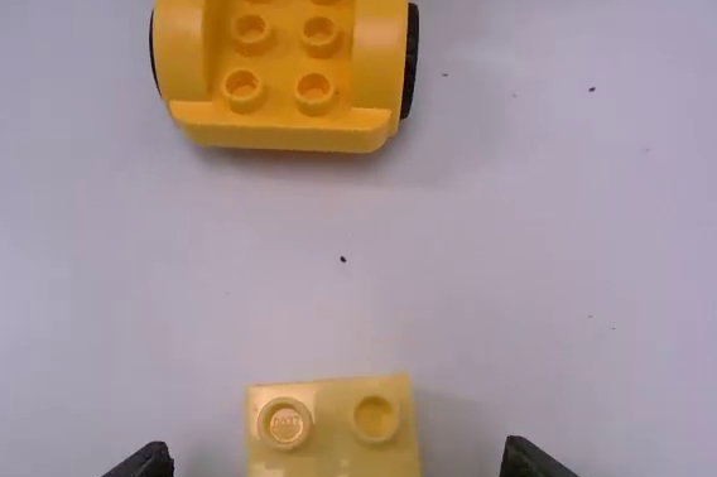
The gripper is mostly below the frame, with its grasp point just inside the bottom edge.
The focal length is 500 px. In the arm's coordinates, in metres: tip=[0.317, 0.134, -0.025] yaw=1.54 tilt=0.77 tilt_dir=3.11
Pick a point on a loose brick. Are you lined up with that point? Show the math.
Loose brick: pixel (335, 475)
Spot straight below the gripper: (338, 467)
Offset right in the image ≈ -0.001 m
Offset up in the image ≈ -0.002 m
Image right, in the arm's axes = (cos(yaw), sin(yaw)) = (cos(1.54), sin(1.54)) = (0.031, 1.000)
Image up, in the arm's axes = (-sin(yaw), cos(yaw)) = (-1.000, 0.031)
Move = offset right · image right + offset up · image up = -0.001 · (0.031, 1.000) + (-0.002) · (-1.000, 0.031) = (0.002, -0.001) m
Target = tip + move = (0.317, 0.134) + (0.002, -0.001) = (0.319, 0.133) m
Distance to move = √(0.002² + (-0.001)²) = 0.002 m
Lined up (within 0.02 m)? 0.002 < 0.02, so yes
